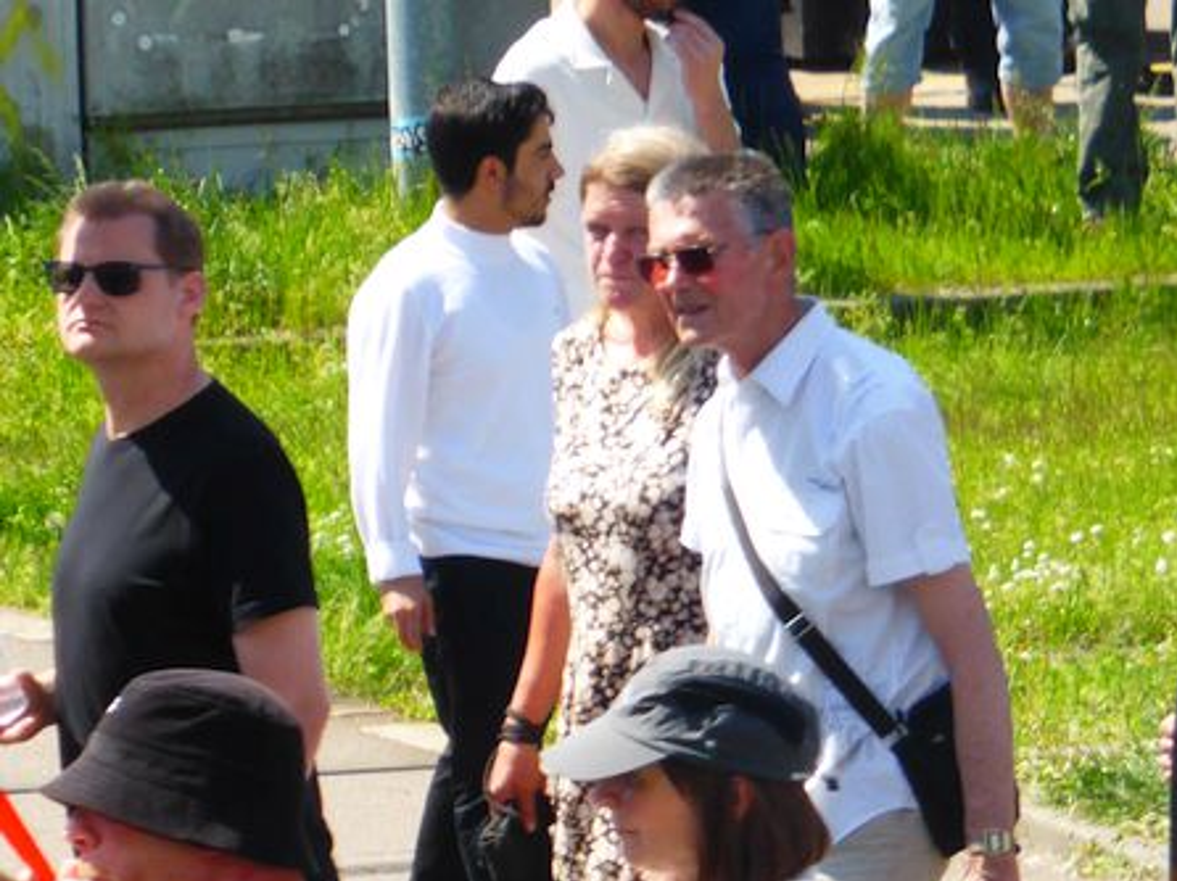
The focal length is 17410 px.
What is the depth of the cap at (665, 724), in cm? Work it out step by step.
Endpoints: (543, 759), (821, 754)
True span ≈ 27.5 cm
Apparent span = √((821 - 543)² + (759 - 754)²) = 278 px
Depth = focal length · true span / apparent span = 17410 · 27.5 / 278 = 1722.2 cm
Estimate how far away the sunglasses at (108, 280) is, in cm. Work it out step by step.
Endpoints: (43, 267), (158, 269)
True span ≈ 15.7 cm
Apparent span = √((158 - 43)² + (269 - 267)²) = 115 px
Depth = focal length · true span / apparent span = 17410 · 15.7 / 115 = 2376.8 cm
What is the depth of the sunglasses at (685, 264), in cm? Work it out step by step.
Endpoints: (643, 263), (720, 250)
True span ≈ 10.9 cm
Apparent span = √((720 - 643)² + (263 - 250)²) = 78 px
Depth = focal length · true span / apparent span = 17410 · 10.9 / 78 = 2432.9 cm
